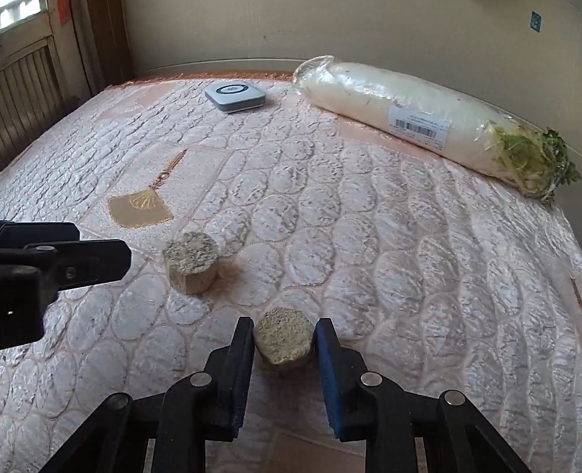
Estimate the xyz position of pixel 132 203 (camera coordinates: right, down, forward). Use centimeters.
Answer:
(-12.6, -2.9, 19.5)

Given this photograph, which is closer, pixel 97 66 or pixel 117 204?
pixel 117 204

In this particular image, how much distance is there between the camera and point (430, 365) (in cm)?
11.5

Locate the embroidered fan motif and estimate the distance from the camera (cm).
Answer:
[139,207], 19.1 cm

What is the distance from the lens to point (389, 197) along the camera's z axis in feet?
0.656

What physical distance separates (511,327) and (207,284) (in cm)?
18.3

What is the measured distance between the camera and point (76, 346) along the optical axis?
0.375ft

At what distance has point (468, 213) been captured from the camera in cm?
19.0

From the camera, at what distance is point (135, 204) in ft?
0.636

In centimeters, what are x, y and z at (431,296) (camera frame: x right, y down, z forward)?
(8.1, 3.3, 14.2)

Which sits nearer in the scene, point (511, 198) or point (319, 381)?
point (319, 381)

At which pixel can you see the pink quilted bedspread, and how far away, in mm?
(390, 252), 163 mm

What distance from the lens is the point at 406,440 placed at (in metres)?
0.048

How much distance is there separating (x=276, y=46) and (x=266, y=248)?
57.4 cm

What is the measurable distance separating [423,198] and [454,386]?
5.54 inches

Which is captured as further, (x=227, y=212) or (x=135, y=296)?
(x=227, y=212)

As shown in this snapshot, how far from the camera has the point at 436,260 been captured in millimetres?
160

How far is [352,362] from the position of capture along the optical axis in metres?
0.084

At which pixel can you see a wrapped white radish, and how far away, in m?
(426, 122), 0.219 m
